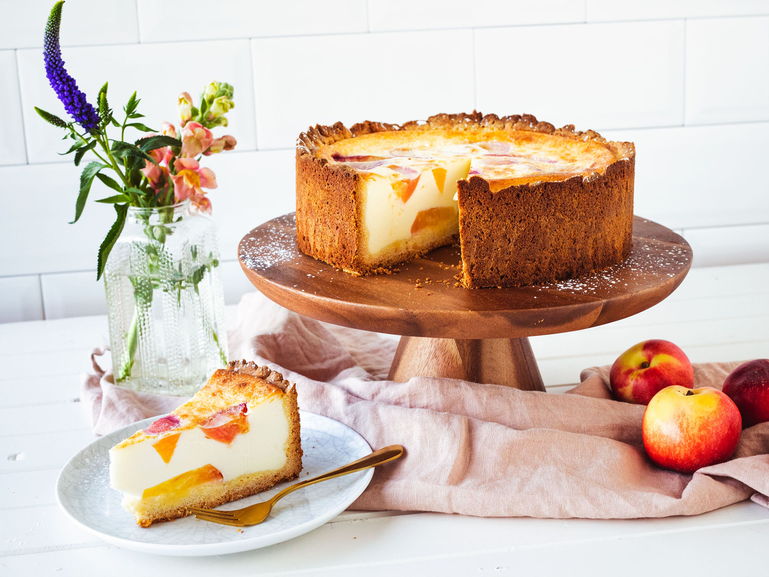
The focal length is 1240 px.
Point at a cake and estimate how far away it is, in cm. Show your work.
Pixel: (464, 197)
Edges: (296, 190), (630, 204)
Size in the image = sqrt((630 - 296)^2 + (204 - 190)^2) = 334 px
True size ≈ 25.3 cm
Depth = focal length * true size / size in the image = 1240 * 25.3 / 334 = 93.9 cm
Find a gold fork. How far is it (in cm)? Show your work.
Pixel: (267, 506)
Edges: (199, 518), (402, 449)
Size in the image = sqrt((402 - 199)^2 + (518 - 449)^2) = 214 px
True size ≈ 13.6 cm
Depth = focal length * true size / size in the image = 1240 * 13.6 / 214 = 78.8 cm
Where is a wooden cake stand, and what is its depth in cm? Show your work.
Pixel: (463, 312)
Edges: (251, 281), (666, 296)
Size in the image = sqrt((666 - 251)^2 + (296 - 281)^2) = 415 px
True size ≈ 28.9 cm
Depth = focal length * true size / size in the image = 1240 * 28.9 / 415 = 86.4 cm
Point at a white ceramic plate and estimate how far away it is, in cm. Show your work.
Pixel: (206, 535)
Edges: (65, 512), (370, 480)
Size in the image = sqrt((370 - 65)^2 + (512 - 480)^2) = 307 px
True size ≈ 19.5 cm
Depth = focal length * true size / size in the image = 1240 * 19.5 / 307 = 78.8 cm
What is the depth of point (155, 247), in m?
0.960
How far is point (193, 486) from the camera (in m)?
0.800
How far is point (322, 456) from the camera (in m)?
0.841
